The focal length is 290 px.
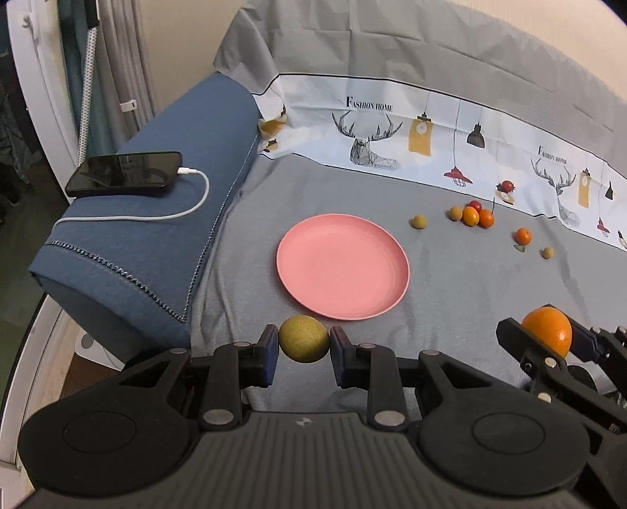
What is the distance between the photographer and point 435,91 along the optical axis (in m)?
0.599

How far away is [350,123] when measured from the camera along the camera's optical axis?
0.687 meters

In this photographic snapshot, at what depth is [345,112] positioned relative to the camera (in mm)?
680

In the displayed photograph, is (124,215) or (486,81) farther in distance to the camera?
(486,81)

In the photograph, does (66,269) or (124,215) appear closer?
(66,269)

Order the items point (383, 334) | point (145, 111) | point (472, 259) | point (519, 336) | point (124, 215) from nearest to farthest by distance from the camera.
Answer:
point (519, 336) → point (124, 215) → point (383, 334) → point (472, 259) → point (145, 111)

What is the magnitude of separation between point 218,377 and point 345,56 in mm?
745

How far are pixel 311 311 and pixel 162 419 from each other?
1.094 feet

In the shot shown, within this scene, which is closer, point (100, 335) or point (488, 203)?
point (100, 335)

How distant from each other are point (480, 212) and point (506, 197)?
0.553 ft

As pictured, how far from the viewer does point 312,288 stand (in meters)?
0.414

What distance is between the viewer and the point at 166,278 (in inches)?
11.81

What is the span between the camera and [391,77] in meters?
0.598

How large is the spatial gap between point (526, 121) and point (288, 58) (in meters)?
0.688

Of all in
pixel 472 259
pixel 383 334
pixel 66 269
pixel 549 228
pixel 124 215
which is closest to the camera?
pixel 66 269

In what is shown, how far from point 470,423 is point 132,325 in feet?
0.950

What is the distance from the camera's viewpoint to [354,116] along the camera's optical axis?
0.677 metres

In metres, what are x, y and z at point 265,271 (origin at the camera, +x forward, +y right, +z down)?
(0.424, -0.060, 0.015)

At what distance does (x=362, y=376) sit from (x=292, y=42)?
0.738 meters

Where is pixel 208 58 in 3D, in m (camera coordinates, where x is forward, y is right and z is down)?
(0.757, -0.324, -0.678)

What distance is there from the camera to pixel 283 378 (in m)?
0.336

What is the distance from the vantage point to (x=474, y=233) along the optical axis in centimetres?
51.7

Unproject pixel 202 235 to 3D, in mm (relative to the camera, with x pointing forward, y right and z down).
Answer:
(396, -146, -38)
